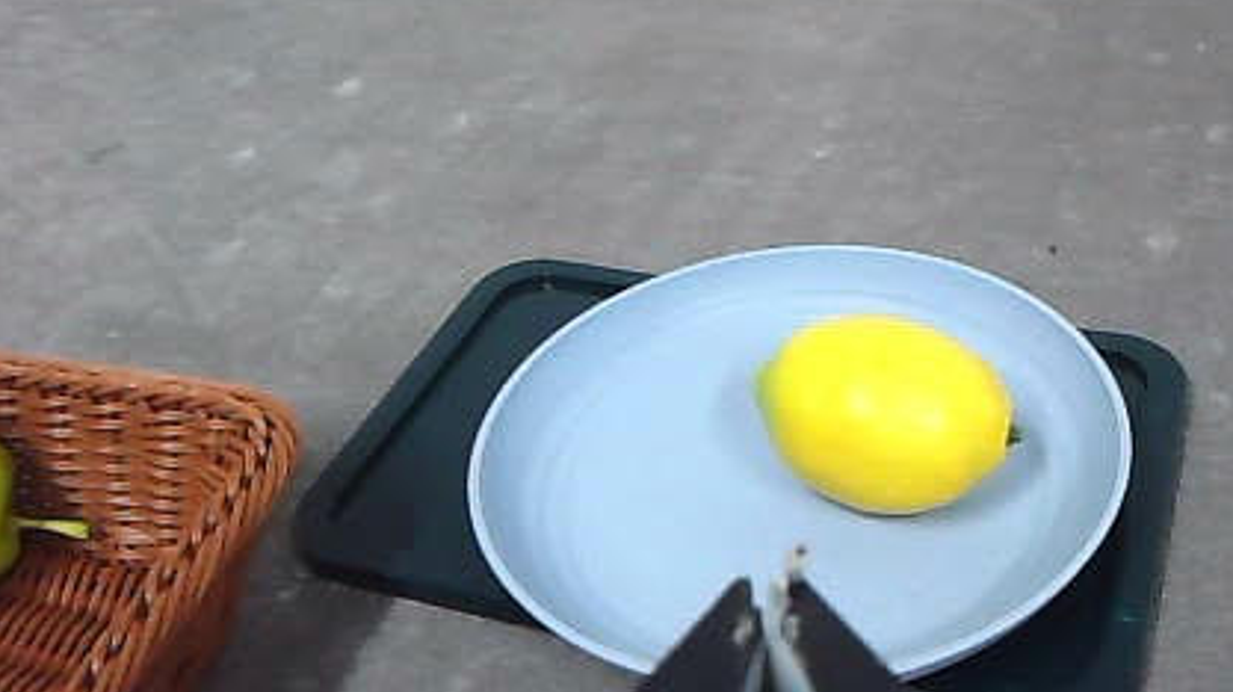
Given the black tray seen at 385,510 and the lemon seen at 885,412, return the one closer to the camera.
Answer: the lemon
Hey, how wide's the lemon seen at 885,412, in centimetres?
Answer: roughly 7.2 centimetres
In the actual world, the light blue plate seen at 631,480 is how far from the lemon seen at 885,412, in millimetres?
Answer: roughly 98 millimetres
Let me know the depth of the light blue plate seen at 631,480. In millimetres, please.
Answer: roughly 429 millimetres
